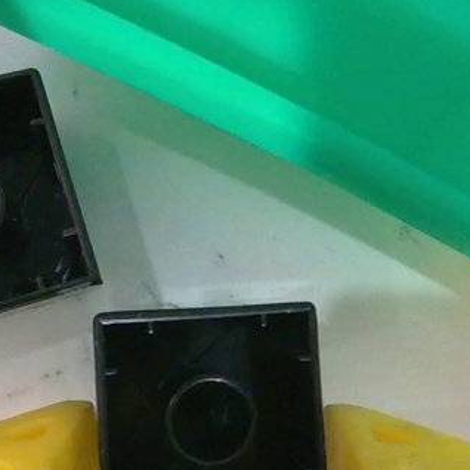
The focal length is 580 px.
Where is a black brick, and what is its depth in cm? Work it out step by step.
Position in the image: (209, 389)
Edges: (101, 433), (321, 420)
Size in pixels = √((321 - 101)² + (433 - 420)²) = 220 px
Physical size ≈ 3.4 cm
Depth = focal length · physical size / size in pixels = 580 · 3.4 / 220 = 9.0 cm
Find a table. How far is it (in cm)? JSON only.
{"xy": [178, 216], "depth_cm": 10.6}
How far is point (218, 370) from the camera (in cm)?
9.1
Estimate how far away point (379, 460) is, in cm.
7.2
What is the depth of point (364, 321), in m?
0.11
